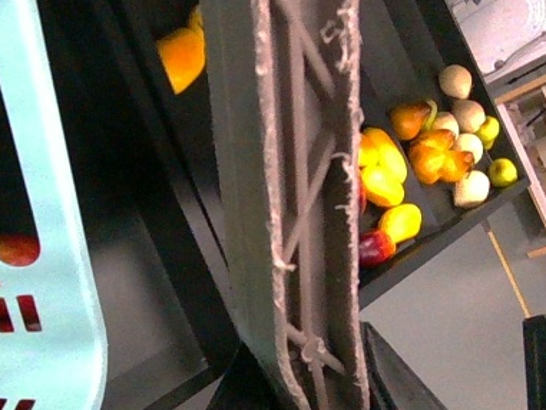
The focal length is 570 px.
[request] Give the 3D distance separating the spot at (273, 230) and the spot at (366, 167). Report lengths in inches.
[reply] Estimated: 33.7 in.
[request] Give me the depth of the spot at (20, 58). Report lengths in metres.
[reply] Approximately 0.230 m.
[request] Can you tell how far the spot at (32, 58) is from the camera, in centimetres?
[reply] Maybe 23.1 cm.
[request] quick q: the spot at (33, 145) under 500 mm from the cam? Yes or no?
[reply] yes
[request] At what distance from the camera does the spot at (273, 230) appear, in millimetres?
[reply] Roughly 65 mm from the viewpoint.
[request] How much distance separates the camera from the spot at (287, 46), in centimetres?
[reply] Approximately 6.6 cm.
